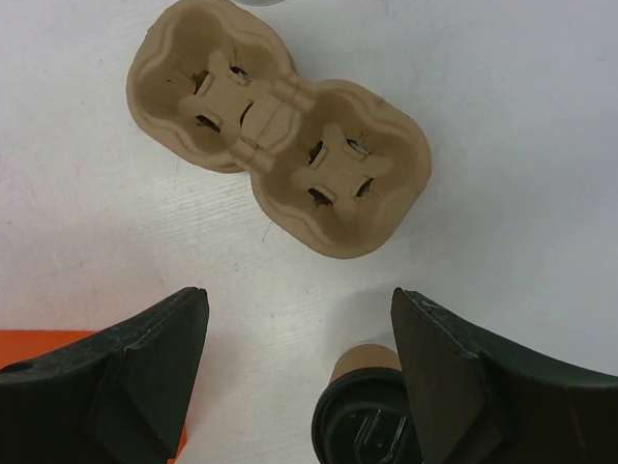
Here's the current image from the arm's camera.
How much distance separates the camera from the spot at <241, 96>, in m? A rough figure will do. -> 0.31 m, roughly.
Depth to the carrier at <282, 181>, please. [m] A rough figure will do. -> 0.29 m or so.
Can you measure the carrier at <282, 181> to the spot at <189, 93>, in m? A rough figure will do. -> Roughly 0.10 m in a straight line.
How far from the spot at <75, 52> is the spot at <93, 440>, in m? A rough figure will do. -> Close to 0.38 m.
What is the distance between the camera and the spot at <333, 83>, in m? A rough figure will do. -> The depth is 0.26 m.
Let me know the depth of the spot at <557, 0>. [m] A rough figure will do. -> I'd say 0.31 m.
